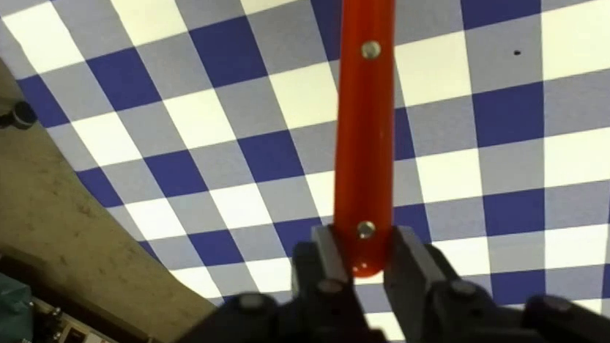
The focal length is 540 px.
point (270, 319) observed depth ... 11.3 cm
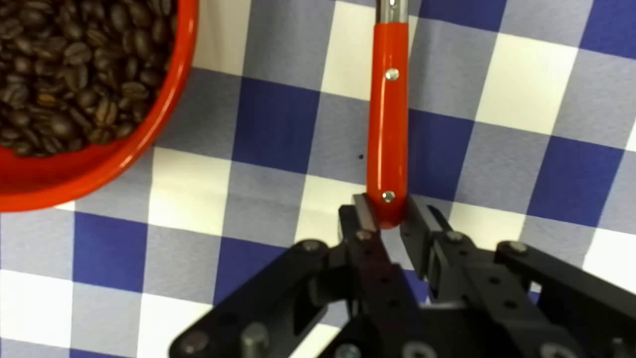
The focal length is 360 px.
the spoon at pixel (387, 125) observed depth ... 14.4 cm
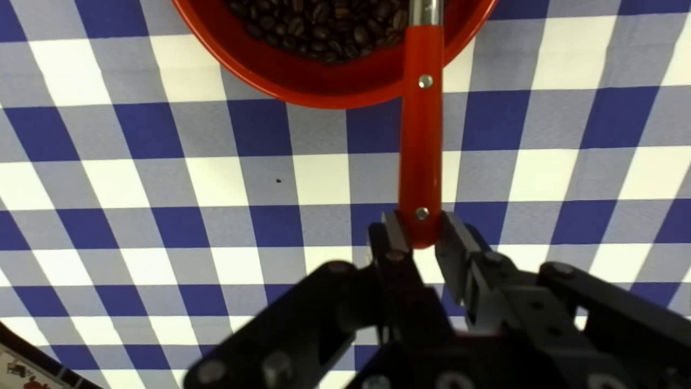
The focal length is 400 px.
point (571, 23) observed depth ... 23.4 cm
